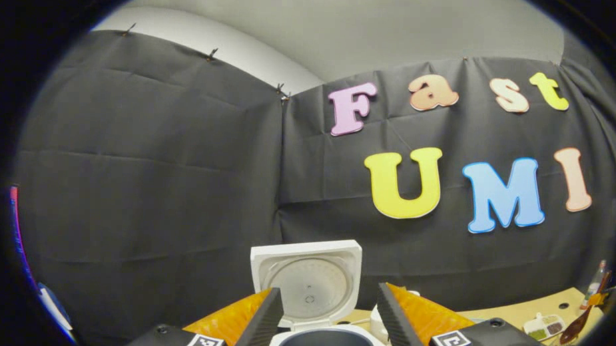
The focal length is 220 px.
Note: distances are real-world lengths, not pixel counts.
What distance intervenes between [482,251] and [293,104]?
1442mm

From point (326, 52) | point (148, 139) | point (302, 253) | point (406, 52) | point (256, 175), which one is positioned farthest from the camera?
point (326, 52)

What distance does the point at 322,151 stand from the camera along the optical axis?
114.0 centimetres

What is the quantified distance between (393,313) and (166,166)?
35.98 inches

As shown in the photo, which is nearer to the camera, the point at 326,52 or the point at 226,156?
the point at 226,156

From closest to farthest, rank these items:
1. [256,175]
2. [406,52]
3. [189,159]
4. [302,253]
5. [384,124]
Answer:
[302,253] → [189,159] → [384,124] → [256,175] → [406,52]

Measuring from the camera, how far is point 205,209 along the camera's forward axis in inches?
33.79

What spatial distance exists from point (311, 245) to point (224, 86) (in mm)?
1072

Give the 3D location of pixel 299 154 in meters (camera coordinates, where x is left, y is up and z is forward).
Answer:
(0.051, 0.126, 1.236)

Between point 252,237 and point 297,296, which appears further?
point 252,237

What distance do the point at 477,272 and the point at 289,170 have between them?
3.690ft

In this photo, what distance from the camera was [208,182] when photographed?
0.901 meters

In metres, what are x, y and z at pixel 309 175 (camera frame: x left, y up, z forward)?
(-0.007, -0.014, 1.145)

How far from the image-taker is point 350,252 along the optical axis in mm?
431

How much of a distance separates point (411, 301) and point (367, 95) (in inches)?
45.93

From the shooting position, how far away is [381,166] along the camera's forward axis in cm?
90.5

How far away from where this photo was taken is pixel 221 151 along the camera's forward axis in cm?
98.8

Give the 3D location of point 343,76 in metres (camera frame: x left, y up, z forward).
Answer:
(-0.490, 1.640, 2.816)

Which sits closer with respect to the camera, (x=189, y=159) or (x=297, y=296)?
(x=297, y=296)

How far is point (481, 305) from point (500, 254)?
25.0 cm

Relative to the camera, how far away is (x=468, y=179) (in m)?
0.662

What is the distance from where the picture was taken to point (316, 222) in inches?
40.46

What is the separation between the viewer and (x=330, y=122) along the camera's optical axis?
1162mm
